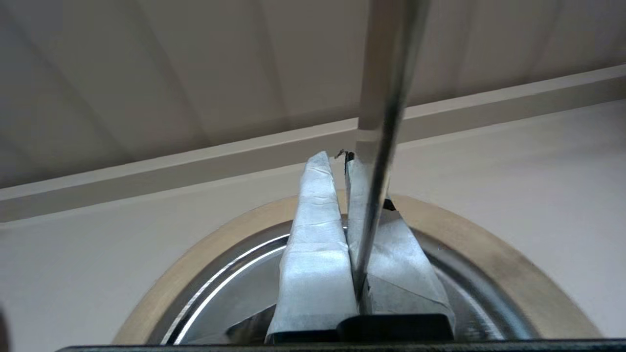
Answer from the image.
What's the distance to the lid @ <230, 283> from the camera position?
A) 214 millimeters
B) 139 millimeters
A
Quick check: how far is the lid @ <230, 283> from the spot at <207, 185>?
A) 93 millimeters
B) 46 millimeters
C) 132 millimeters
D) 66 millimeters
A
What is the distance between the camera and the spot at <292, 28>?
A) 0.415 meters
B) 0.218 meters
B
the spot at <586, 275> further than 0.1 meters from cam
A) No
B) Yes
B
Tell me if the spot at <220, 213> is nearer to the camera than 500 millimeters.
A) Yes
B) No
A
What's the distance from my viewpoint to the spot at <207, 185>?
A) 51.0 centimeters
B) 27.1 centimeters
B
